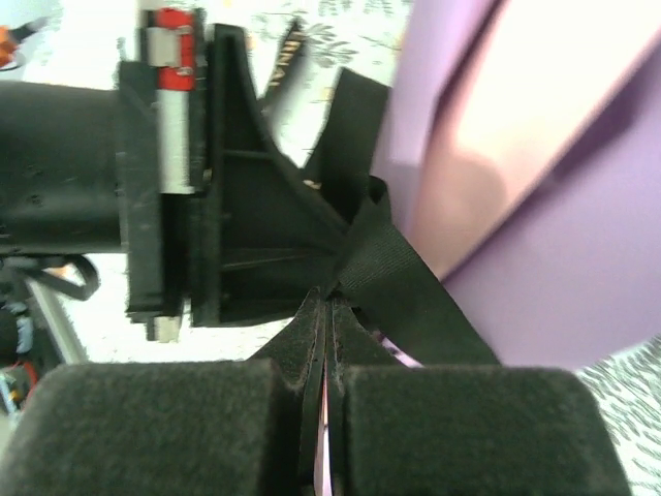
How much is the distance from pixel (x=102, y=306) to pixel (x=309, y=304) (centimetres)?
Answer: About 33cm
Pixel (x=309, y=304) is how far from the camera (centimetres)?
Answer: About 12cm
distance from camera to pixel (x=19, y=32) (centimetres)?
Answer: About 52cm
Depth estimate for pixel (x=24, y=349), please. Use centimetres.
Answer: About 41cm
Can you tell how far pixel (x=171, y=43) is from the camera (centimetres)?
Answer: About 11cm
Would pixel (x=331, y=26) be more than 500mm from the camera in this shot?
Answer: No
